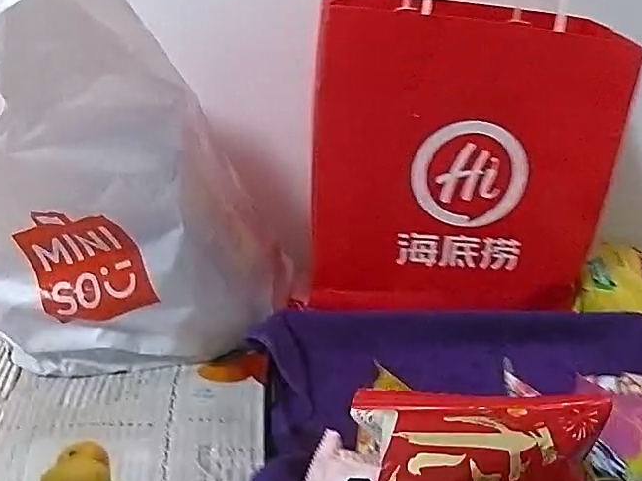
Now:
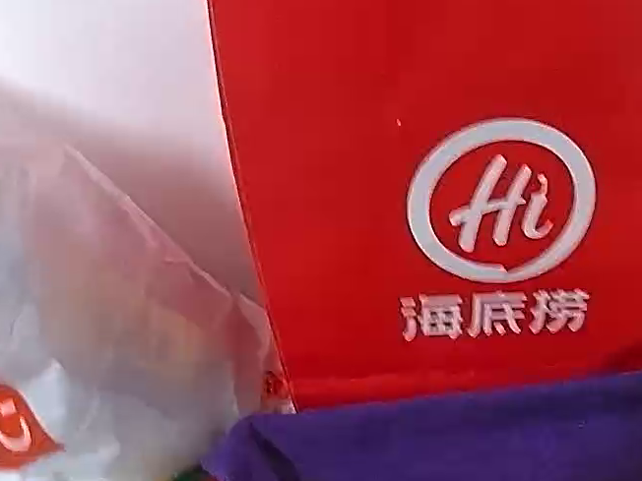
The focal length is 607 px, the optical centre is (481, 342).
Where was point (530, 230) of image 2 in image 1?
[484, 193]
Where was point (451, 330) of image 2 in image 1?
[428, 259]
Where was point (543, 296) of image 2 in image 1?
[490, 241]
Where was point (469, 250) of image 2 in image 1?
[446, 202]
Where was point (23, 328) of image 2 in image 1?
[171, 192]
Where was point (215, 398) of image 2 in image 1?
[259, 294]
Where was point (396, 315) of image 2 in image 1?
[394, 244]
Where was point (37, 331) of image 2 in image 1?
[178, 198]
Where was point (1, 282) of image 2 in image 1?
[165, 163]
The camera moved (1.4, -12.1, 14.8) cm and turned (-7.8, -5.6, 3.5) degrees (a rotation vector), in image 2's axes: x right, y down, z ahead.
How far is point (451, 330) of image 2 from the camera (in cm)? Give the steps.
Same point in image 1: (428, 259)
Lens distortion: small
With the camera's turn undone = (428, 259) rotated by (7.8, 5.6, -3.5) degrees = (479, 175)
Parallax in y = 175 - 330 = -155 px
Pixels from centre = 175 - 342 = -167 px
Depth = (focal length * move down - pixels from centre * move ahead) / parallax = (607 * (-12.1) - (-167) * 14.8) / (-155) = (-7344.7 - (-2471.6)) / (-155) = -4873.1 / (-155) = 31.4 cm
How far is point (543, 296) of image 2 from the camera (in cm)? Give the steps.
Same point in image 1: (490, 241)
Lens distortion: small
With the camera's turn undone = (490, 241) rotated by (7.8, 5.6, -3.5) degrees = (542, 150)
Parallax in y = 150 - 296 = -146 px
Pixels from centre = 150 - 342 = -192 px
Depth = (focal length * move down - pixels from centre * move ahead) / parallax = (607 * (-12.1) - (-192) * 14.8) / (-146) = (-7344.7 - (-2841.6)) / (-146) = -4503.1 / (-146) = 30.8 cm
